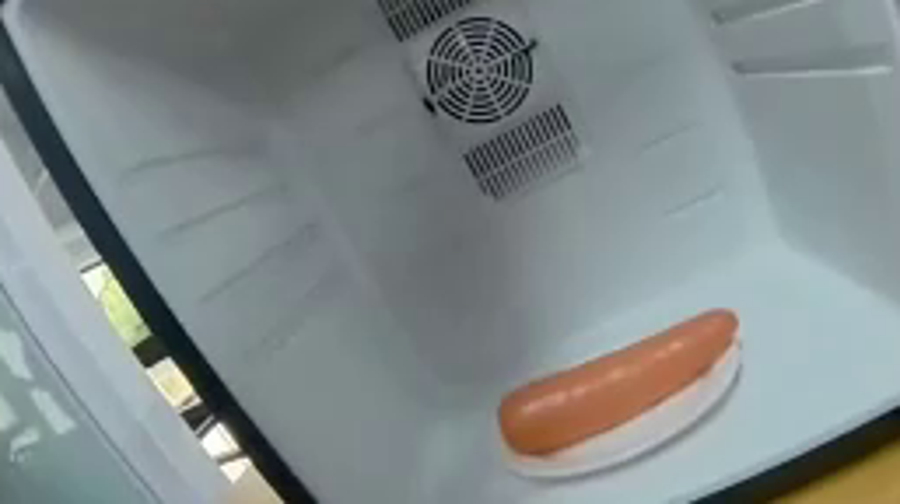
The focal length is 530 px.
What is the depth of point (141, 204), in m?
0.244
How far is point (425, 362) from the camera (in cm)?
47.4
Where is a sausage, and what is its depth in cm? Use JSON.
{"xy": [593, 397], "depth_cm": 33.0}
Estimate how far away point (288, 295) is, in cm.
33.9
